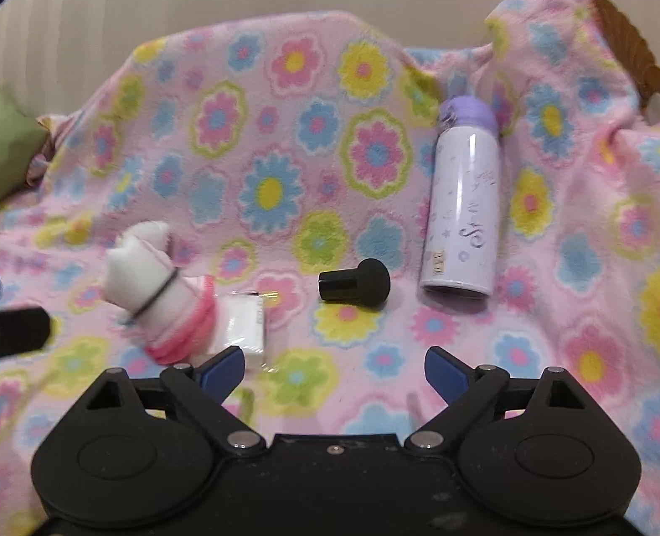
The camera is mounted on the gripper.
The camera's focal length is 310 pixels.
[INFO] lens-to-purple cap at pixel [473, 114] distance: 24cm
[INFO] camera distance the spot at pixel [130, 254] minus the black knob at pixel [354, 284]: -9cm
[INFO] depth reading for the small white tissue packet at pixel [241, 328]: 20cm
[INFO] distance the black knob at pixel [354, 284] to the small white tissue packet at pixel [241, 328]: 9cm
